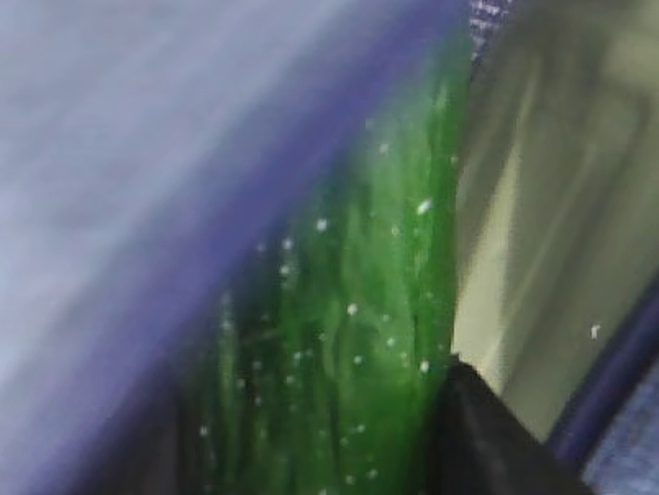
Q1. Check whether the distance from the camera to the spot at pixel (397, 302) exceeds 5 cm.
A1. Yes

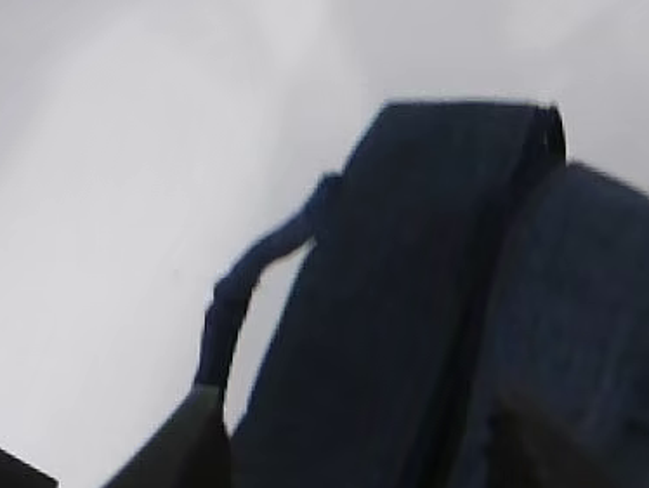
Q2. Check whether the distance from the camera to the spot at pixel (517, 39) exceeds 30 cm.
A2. Yes

